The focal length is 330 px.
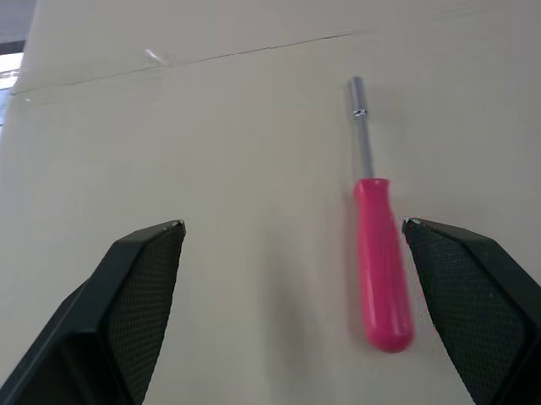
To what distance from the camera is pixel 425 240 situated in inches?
3.53

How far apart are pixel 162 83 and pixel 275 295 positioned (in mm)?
177

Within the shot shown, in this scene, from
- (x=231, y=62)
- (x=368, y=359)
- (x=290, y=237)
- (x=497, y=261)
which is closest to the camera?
(x=497, y=261)

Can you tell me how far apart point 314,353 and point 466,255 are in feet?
0.313

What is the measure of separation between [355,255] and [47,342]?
13.5 cm

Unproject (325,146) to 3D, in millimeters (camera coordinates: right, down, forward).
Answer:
(34, -34, 197)

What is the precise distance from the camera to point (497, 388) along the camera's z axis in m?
0.062

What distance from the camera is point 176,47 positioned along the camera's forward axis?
0.263m

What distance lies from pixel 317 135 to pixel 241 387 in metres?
0.140

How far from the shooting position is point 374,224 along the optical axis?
162 millimetres

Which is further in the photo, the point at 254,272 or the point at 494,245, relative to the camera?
the point at 254,272

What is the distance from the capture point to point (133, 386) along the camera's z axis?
65mm

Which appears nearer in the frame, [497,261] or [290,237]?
[497,261]

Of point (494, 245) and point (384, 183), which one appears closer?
point (494, 245)

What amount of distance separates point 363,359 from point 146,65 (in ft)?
0.811

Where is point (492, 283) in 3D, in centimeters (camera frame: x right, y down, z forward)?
(4.3, 1.5, 6.4)

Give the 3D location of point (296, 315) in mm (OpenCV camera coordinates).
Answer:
(13, 52, 155)

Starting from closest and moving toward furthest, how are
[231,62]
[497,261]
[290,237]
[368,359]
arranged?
[497,261]
[368,359]
[290,237]
[231,62]

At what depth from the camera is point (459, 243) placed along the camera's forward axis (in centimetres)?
7.4

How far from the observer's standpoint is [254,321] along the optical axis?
154 mm

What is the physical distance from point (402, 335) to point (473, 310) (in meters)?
0.075

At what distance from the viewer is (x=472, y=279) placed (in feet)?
0.225

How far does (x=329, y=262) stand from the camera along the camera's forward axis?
165 mm
